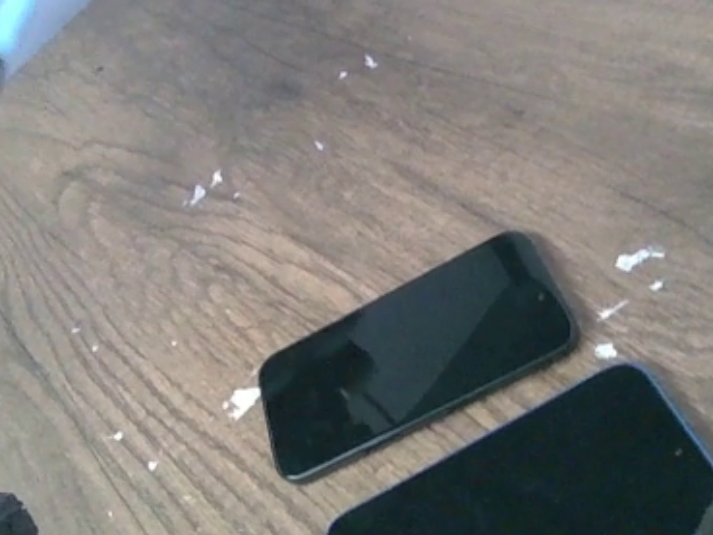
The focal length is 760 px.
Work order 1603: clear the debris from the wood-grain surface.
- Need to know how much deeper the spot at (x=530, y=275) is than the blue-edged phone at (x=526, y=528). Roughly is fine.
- Approximately 6 cm.
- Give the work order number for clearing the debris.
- The work order number is 1603.
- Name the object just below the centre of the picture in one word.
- Phone
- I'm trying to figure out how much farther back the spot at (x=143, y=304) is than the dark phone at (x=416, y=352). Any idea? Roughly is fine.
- The spot at (x=143, y=304) is farther by 11 cm.
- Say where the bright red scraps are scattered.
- On the wood surface, but they're white, not red.
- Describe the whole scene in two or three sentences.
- Two dark phones with their screens off lie on a brown wood-grain surface, one near the middle and one cut off at the bottom right. Small white scraps are scattered around them. Part of a pale blue and white object shows in the top left corner.
